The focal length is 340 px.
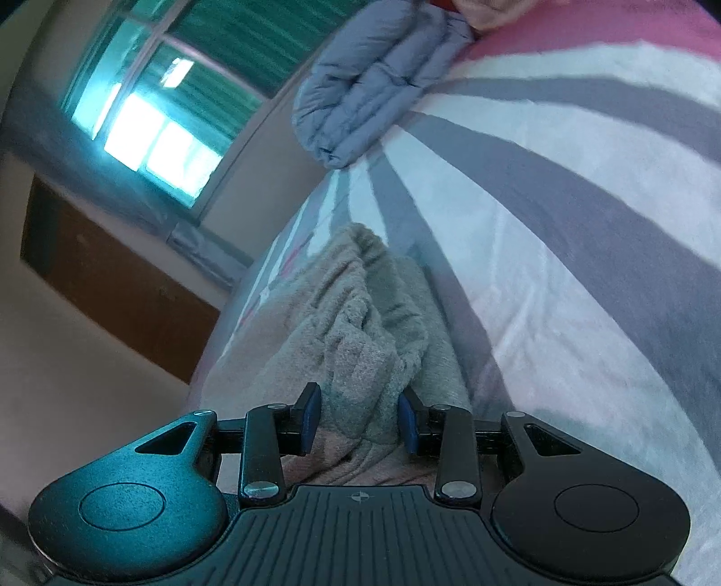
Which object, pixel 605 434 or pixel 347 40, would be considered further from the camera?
pixel 347 40

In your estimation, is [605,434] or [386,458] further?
[386,458]

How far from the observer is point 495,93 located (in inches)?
12.40

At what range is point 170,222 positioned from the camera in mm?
1545

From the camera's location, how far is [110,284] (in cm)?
179.4

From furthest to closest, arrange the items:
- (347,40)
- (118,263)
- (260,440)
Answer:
(118,263) > (347,40) > (260,440)

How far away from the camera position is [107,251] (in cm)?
166.7

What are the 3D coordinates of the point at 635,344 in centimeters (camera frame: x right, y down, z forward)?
(9.8, 1.2, 9.2)

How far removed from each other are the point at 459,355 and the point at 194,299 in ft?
6.781

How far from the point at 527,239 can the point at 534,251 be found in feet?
0.039

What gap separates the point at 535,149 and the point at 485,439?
21.3cm

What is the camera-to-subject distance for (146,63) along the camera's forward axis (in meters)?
1.160

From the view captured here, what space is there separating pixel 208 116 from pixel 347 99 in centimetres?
121.5

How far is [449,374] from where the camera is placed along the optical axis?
0.136 metres

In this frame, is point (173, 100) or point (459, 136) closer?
point (459, 136)

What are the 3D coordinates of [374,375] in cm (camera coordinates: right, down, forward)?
(0.4, 2.4, 12.6)

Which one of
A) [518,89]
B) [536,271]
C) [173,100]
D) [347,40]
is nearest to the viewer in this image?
[536,271]

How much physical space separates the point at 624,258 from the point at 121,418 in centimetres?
257.9

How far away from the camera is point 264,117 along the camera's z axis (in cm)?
142.9

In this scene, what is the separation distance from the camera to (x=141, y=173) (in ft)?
5.060

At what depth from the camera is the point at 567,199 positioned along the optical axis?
15.5 cm

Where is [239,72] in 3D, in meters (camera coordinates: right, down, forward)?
(-0.651, -1.248, 1.327)

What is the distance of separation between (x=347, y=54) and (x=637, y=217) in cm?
77.2
